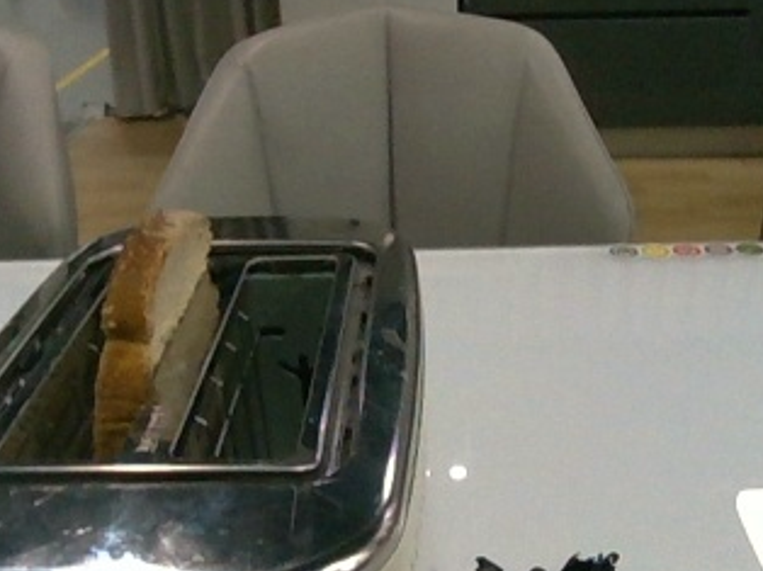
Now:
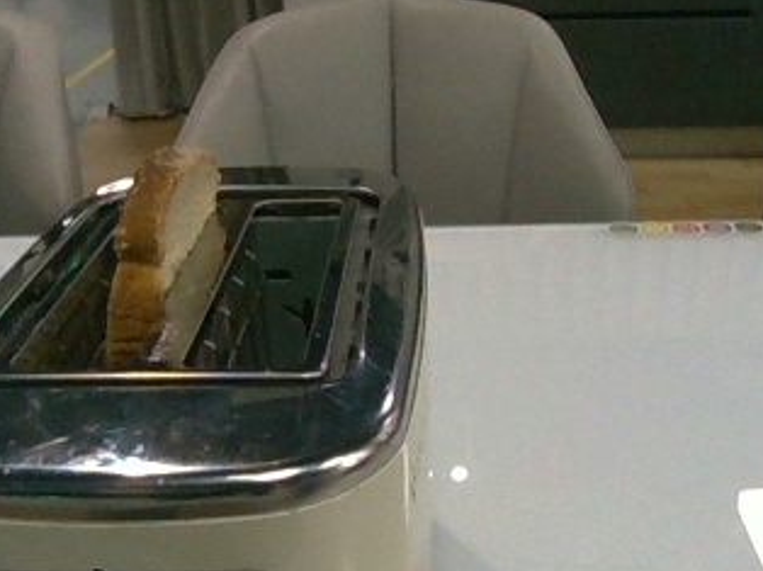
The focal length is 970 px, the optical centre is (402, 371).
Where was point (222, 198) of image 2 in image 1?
[214, 254]
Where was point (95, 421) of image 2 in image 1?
[81, 524]
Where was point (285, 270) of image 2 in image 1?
[280, 327]
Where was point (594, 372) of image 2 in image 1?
[594, 407]
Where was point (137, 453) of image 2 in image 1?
[125, 561]
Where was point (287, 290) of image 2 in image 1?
[282, 347]
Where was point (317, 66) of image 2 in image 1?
[312, 83]
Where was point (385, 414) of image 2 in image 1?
[383, 507]
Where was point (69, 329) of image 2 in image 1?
[57, 401]
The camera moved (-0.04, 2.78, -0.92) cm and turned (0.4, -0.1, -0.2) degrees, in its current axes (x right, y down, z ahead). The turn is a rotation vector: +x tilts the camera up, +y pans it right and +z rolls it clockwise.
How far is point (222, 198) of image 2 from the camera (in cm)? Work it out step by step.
Same point in image 1: (214, 254)
Lens distortion: small
With the camera's turn undone = (214, 254) rotated by (-0.4, 0.1, 0.2) degrees = (216, 260)
Shift in y = 260 - 198 = 62 px
Pixels from centre = 260 - 371 = -111 px
Depth = (focal length * move down - pixels from centre * move ahead) / shift = (970 * 2.78 - (-111) * (-0.92)) / 62 = (2696.6 - 102.12) / 62 = 2594.48 / 62 = 41.8 cm
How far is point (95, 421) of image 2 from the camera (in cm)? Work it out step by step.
Same point in image 1: (81, 524)
Lens distortion: small
With the camera's turn undone = (81, 524) rotated by (-0.4, 0.1, 0.2) degrees = (82, 530)
Shift in y = 530 - 421 = 109 px
Pixels from centre = 530 - 371 = 159 px
Depth = (focal length * move down - pixels from centre * move ahead) / shift = (970 * 2.78 - 159 * (-0.92)) / 109 = (2696.6 - (-146.28)) / 109 = 2842.88 / 109 = 26.1 cm
